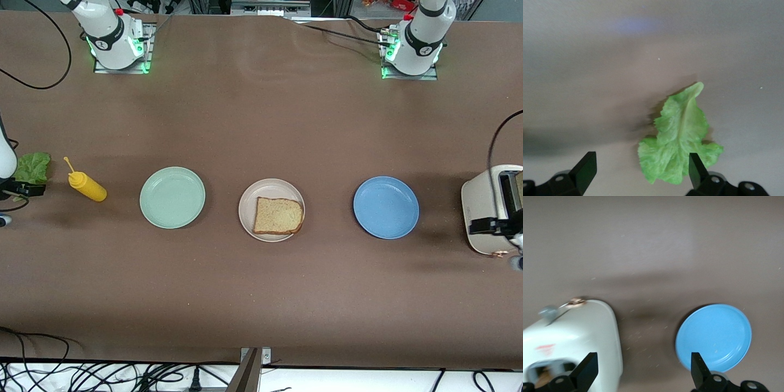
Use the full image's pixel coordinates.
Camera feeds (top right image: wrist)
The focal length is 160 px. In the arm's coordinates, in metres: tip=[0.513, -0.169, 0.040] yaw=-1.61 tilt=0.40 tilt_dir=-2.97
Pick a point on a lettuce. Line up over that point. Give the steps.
Lettuce: at (680, 139)
Where the gripper would land: (642, 127)
Error right in the picture ≈ 0.045 m
Error up in the picture ≈ -0.008 m
Picture right, in the arm's axes = (cos(yaw), sin(yaw)) = (cos(-1.61), sin(-1.61)) = (-0.039, -0.999)
Picture up, in the arm's axes = (-sin(yaw), cos(yaw)) = (0.999, -0.039)
Move = error right × picture right + error up × picture up = 0.045 × (-0.039, -0.999) + (-0.008) × (0.999, -0.039) = (-0.010, -0.045) m
Goal = tip + move = (0.513, -0.169) + (-0.010, -0.045) = (0.503, -0.214) m
Distance to move = √((-0.010)² + (-0.045)²) = 0.046 m
Already lined up (within 0.02 m)? 0.046 ≥ 0.02, so no
